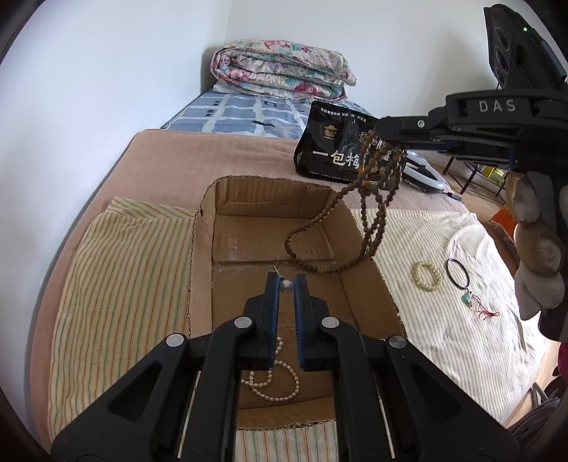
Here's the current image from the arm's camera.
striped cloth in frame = True.
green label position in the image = No green label visible.
